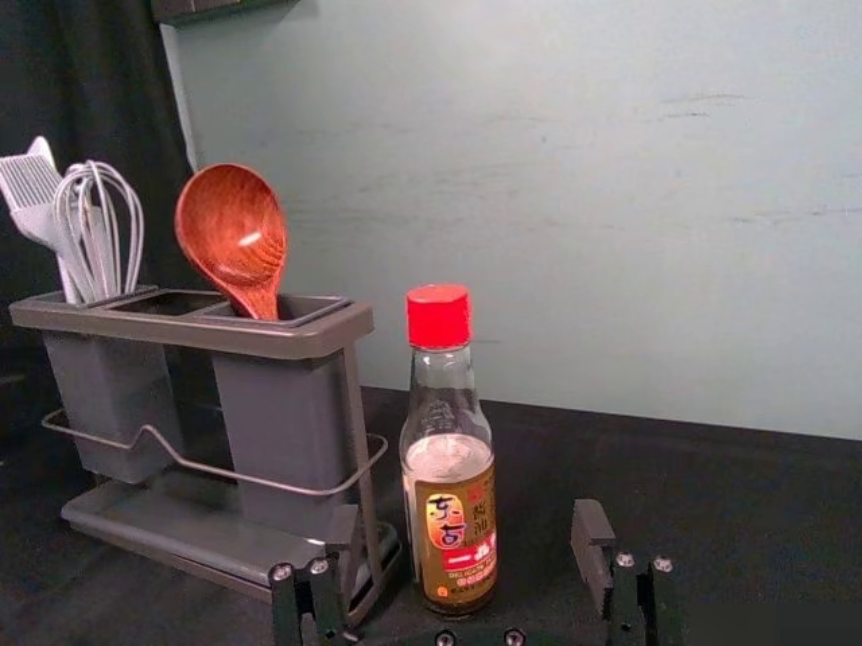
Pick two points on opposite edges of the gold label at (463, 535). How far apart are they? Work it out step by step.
Actual span ≈ 4.0 cm
Endpoints: (416, 537), (494, 534)
Span in the image = √((494 - 416)² + (537 - 534)²) = 78 px
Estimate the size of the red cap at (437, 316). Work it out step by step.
Actual span ≈ 2.8 cm
Endpoints: (407, 316), (469, 316)
Span in the image = 469 - 407 = 62 px
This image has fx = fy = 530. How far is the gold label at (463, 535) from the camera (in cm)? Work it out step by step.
Distance = focal length · actual span / span in the image = 530 · 4.0 / 78 = 27.2 cm
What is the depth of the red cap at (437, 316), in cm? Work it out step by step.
Distance = focal length · actual span / span in the image = 530 · 2.8 / 62 = 23.9 cm
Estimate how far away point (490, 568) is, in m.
0.279
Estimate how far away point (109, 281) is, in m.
0.333
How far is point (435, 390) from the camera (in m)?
0.245
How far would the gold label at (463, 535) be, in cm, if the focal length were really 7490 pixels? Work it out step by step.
Distance = focal length · actual span / span in the image = 7490 · 4.0 / 78 = 384.1 cm
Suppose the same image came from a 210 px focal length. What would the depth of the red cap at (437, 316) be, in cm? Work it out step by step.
Distance = focal length · actual span / span in the image = 210 · 2.8 / 62 = 9.5 cm
